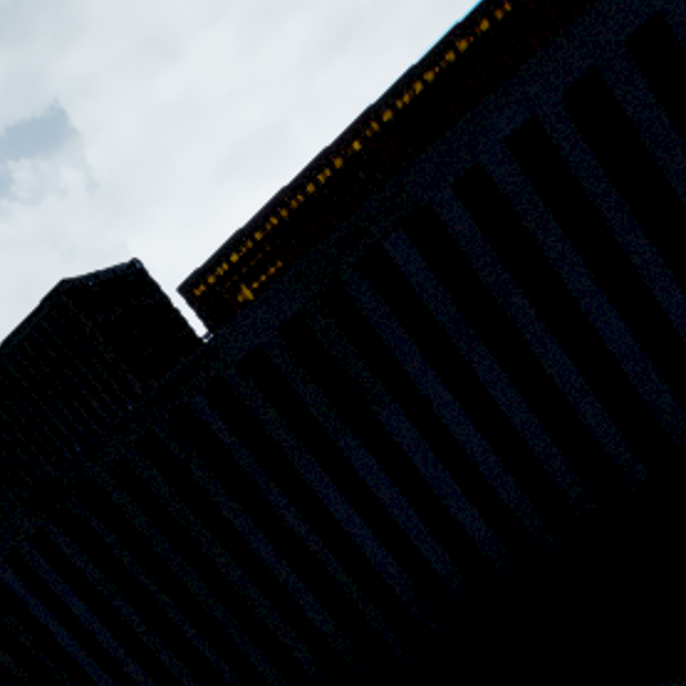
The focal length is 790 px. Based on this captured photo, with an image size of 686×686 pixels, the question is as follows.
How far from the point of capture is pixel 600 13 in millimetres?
3665

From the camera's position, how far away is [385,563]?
4520 mm

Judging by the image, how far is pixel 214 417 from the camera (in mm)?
4600

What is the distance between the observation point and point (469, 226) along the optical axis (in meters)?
4.00
